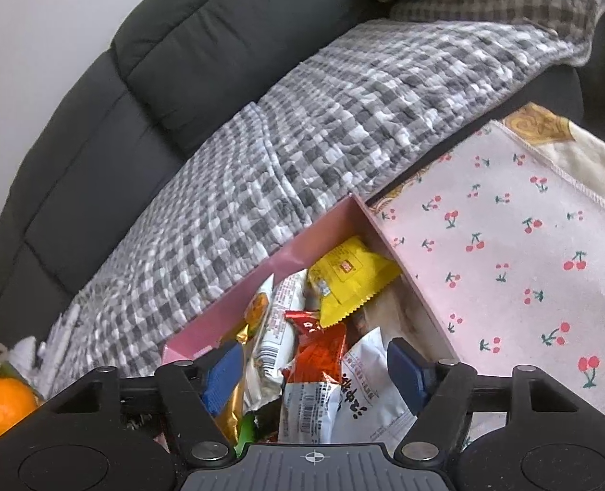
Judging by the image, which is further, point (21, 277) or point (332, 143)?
point (21, 277)

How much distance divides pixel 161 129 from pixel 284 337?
0.73m

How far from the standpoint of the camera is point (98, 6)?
0.75 meters

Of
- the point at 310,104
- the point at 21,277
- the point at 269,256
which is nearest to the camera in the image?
the point at 269,256

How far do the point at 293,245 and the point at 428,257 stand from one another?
0.375ft

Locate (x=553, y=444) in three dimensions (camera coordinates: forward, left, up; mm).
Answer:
(47, -47, -37)

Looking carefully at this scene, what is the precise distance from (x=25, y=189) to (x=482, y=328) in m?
1.21

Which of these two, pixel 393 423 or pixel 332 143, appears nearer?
pixel 393 423

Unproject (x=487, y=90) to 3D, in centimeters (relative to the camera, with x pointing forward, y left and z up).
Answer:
(27.5, -16.6, 14.3)

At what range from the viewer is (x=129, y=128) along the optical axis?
77.9 centimetres

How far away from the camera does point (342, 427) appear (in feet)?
0.53

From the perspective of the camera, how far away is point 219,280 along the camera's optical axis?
35.7 cm

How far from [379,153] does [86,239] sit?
2.807ft

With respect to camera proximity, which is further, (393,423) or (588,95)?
(588,95)

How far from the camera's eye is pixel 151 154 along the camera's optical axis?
0.79 meters

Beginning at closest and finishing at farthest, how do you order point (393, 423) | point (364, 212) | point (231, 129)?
point (393, 423), point (364, 212), point (231, 129)

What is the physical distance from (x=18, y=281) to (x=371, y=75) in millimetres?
1217

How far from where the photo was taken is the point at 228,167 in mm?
482

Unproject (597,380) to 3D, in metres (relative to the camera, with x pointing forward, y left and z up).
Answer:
(0.123, -0.146, -0.066)

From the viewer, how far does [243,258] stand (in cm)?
34.9

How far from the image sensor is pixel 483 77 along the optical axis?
0.911ft

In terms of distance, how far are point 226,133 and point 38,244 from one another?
723 mm

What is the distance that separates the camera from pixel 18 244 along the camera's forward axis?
907mm
